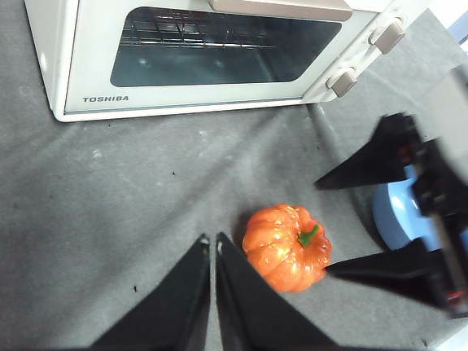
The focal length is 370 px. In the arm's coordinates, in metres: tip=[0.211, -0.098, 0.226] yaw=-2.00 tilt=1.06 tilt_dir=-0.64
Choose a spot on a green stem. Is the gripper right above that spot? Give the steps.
Green stem: pixel (303, 237)
Where the gripper would land: (121, 347)
Offset right in the picture ≈ 0.146 m
Offset up in the picture ≈ 0.092 m
Picture right, in the arm's axes = (cos(yaw), sin(yaw)) = (cos(-2.00), sin(-2.00)) = (-0.416, -0.909)
Picture up, in the arm's axes = (-sin(yaw), cos(yaw)) = (0.909, -0.416)
Move = offset right × picture right + offset up × picture up = 0.146 × (-0.416, -0.909) + 0.092 × (0.909, -0.416) = (0.023, -0.171) m
New position = tip + move = (0.211, -0.098) + (0.023, -0.171) = (0.234, -0.269) m
Length of the move = √(0.023² + (-0.171)²) = 0.173 m
Lined up (within 0.02 m)? 0.173 ≥ 0.02, so no
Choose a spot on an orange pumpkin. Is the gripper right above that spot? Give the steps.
Orange pumpkin: pixel (286, 244)
Where the gripper would land: (121, 347)
Offset right in the picture ≈ 0.123 m
Offset up in the picture ≈ 0.079 m
Picture right, in the arm's axes = (cos(yaw), sin(yaw)) = (cos(-2.00), sin(-2.00)) = (-0.416, -0.909)
Picture up, in the arm's axes = (-sin(yaw), cos(yaw)) = (0.909, -0.416)
Move = offset right × picture right + offset up × picture up = 0.123 × (-0.416, -0.909) + 0.079 × (0.909, -0.416) = (0.021, -0.145) m
New position = tip + move = (0.211, -0.098) + (0.021, -0.145) = (0.232, -0.243) m
Length of the move = √(0.021² + (-0.145)²) = 0.147 m
Lined up (within 0.02 m)? 0.147 ≥ 0.02, so no
